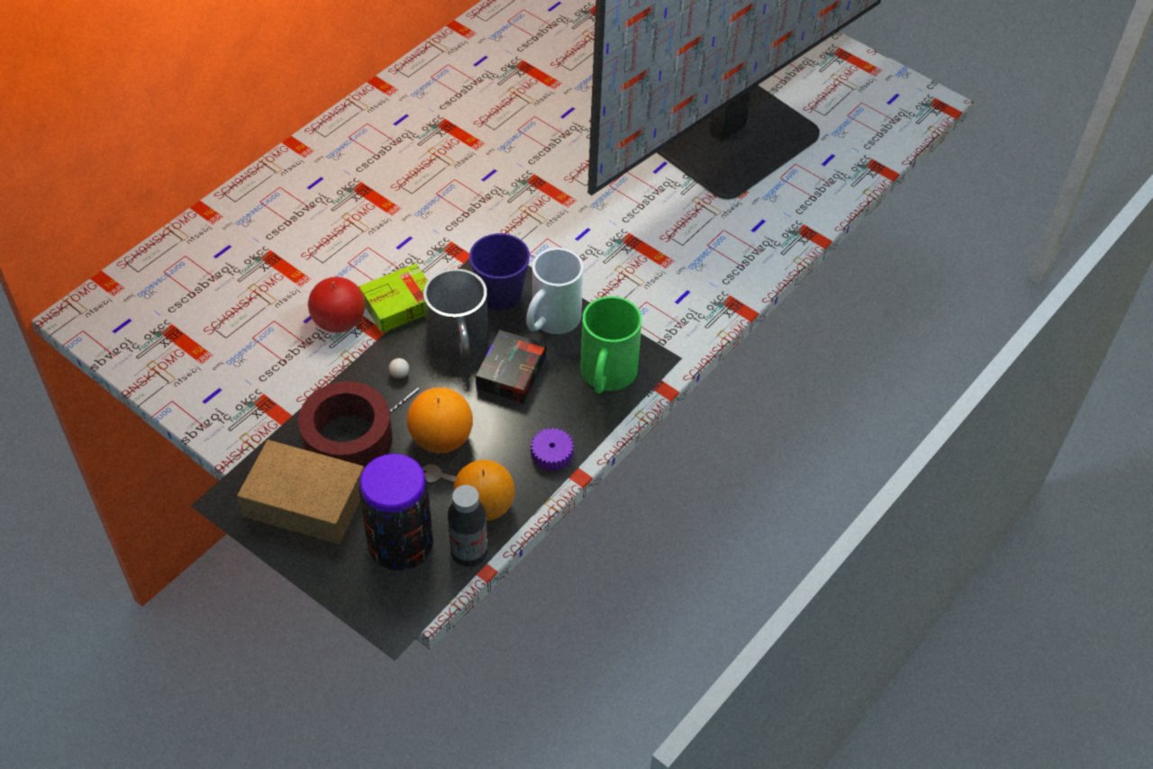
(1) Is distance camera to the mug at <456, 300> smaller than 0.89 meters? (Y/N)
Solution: N
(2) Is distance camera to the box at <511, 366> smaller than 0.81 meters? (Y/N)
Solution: N
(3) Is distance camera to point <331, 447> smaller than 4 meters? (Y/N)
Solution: Y
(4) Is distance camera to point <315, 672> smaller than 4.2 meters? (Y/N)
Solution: Y
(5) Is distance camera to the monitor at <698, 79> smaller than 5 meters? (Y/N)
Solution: Y
